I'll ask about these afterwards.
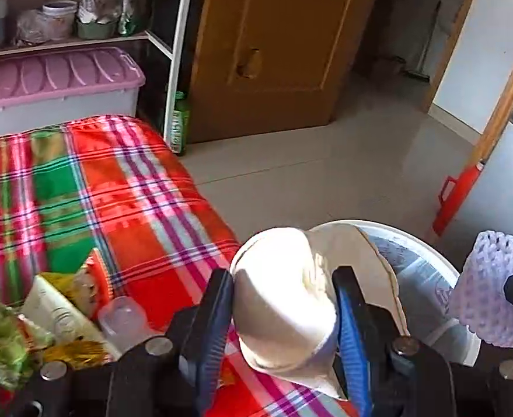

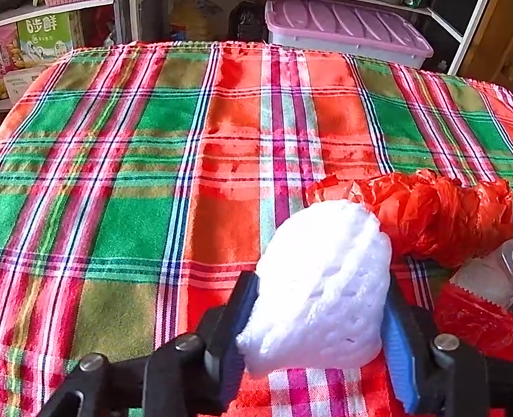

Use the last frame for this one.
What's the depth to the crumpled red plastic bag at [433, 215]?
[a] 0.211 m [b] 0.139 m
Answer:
b
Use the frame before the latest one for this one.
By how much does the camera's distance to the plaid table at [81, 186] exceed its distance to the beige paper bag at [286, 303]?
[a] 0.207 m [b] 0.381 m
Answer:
a
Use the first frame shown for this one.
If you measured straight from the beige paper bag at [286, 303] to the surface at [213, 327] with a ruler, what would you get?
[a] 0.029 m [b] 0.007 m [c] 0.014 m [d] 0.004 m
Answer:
a
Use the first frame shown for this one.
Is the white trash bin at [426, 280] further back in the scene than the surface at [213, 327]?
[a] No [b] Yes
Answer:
b
